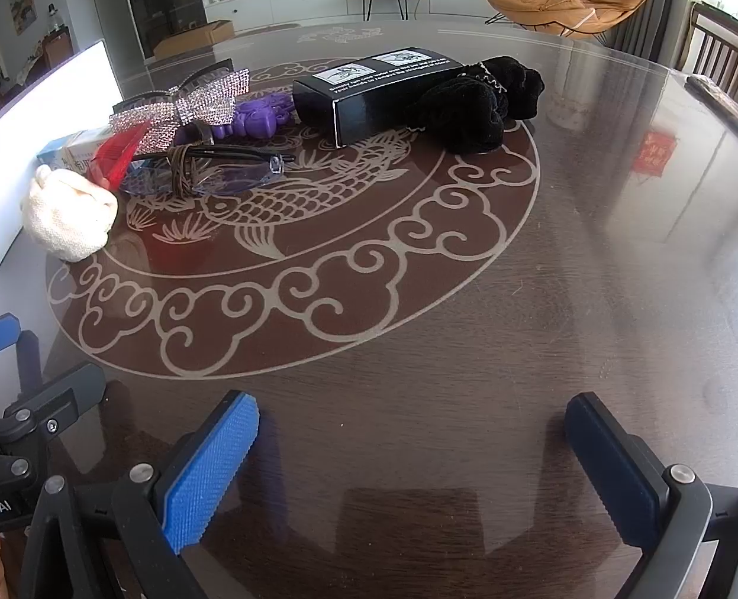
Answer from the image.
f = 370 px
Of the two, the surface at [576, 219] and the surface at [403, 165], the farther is the surface at [403, 165].
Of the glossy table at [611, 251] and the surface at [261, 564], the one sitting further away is the glossy table at [611, 251].
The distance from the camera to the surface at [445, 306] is 15.2 cm.
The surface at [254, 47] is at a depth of 43.8 cm.
